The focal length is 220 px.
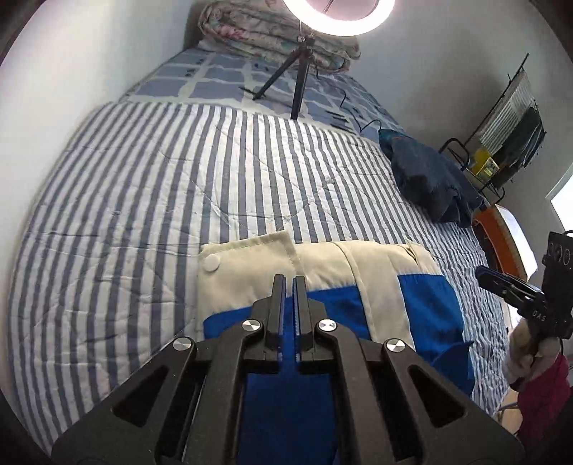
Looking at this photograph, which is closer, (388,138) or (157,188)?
(157,188)

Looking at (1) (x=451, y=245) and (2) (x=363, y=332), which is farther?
(1) (x=451, y=245)

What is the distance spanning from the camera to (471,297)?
0.34 meters

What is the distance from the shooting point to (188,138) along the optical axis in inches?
12.53

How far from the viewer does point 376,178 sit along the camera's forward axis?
0.45 meters

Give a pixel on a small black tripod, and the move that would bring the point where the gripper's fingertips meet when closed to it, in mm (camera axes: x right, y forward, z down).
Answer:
[301, 82], offset (33, 315, -382)

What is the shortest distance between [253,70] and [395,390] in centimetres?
88.6

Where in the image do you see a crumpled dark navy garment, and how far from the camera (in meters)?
(426, 179), 0.392 meters

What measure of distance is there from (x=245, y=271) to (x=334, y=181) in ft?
0.86

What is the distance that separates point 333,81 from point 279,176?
0.95 m

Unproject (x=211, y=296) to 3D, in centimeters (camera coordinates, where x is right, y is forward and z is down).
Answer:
(-6.1, 16.6, 5.5)

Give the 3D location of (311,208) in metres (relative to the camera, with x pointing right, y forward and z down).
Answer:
(0.034, 0.321, -0.028)

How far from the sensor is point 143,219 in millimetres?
215

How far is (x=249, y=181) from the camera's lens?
311 millimetres

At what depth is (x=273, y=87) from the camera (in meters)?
0.59

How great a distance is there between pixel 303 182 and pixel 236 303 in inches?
9.30

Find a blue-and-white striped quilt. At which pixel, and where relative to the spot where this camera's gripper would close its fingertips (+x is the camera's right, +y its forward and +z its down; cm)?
(150, 200), offset (-16.6, 10.1, -6.9)

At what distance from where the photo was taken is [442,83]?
4.216 feet

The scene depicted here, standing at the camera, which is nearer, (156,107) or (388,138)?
(156,107)

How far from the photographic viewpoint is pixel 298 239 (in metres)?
0.28
